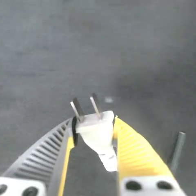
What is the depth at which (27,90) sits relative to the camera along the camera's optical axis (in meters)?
0.17

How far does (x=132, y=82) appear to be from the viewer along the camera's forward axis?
0.542 ft

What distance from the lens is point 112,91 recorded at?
0.17m

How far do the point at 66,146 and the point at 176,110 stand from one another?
122 millimetres

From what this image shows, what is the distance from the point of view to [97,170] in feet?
0.71

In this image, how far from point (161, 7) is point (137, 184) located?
0.12m

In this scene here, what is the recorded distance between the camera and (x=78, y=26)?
0.465 ft

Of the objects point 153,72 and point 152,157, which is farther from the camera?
point 153,72

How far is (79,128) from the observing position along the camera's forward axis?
0.12 metres

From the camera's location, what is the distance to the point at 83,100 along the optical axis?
0.565 ft

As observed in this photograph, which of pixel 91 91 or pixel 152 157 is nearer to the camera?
pixel 152 157

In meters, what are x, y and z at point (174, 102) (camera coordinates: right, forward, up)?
(0.071, 0.175, -0.004)

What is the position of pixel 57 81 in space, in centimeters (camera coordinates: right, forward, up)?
(-3.6, 16.2, 1.5)

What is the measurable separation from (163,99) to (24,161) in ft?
0.43

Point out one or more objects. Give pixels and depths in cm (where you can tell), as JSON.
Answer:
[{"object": "prongs", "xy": [95, 107]}, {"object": "dark table", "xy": [26, 49], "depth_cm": 14.8}, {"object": "two-prong plug", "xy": [97, 131], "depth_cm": 11.5}]

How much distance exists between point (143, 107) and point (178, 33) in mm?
70

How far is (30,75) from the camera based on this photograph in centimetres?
15.9
